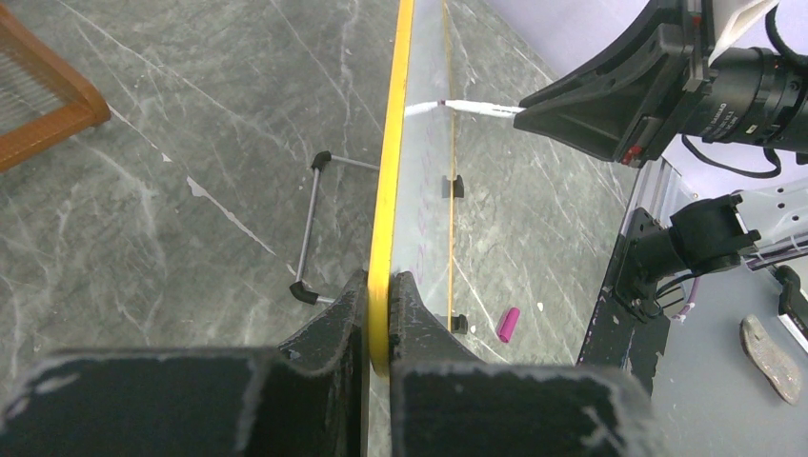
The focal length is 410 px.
**Relative to the gripper, how far over to the left or right is the magenta marker cap? Use a full sentence.**
The lateral offset of the magenta marker cap from the gripper fingertips is 125 mm right.

**I need the approach-axis distance from the fingertips to the magenta marker cap. Use a full sentence.**
The gripper's remaining advance to be level with the magenta marker cap is 133 mm.

